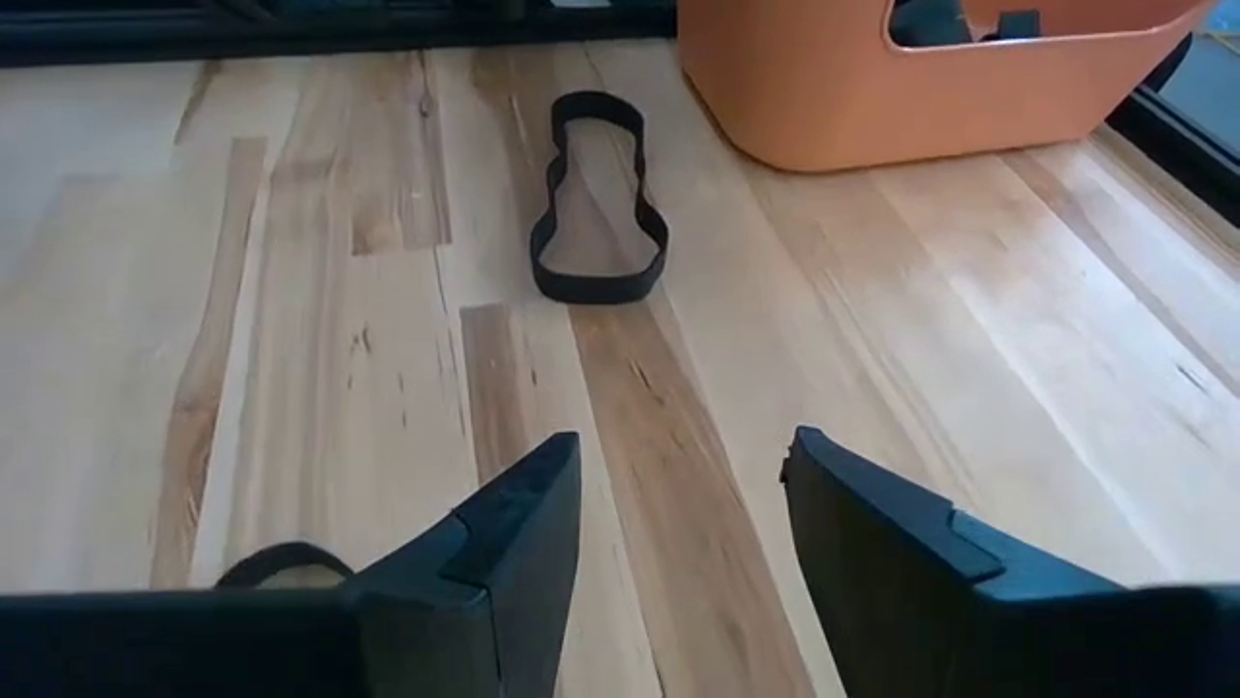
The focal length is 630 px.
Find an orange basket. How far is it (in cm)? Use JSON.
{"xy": [828, 99], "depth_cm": 29.1}
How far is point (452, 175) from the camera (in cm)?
31.5
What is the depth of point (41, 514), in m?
0.196
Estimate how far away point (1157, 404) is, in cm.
25.7
